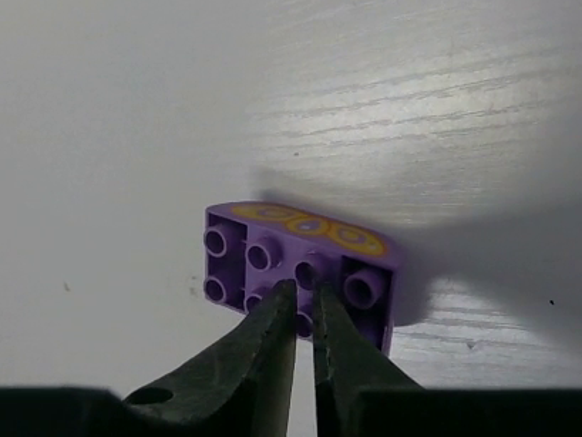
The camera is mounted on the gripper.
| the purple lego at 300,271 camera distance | 15.4 centimetres. |
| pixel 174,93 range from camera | 18.5 centimetres. |
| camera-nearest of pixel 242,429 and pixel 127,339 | Pixel 242,429. |
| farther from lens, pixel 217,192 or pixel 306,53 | Pixel 217,192. |
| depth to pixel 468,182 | 13.8 centimetres. |
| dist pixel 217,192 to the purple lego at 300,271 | 4.8 centimetres. |
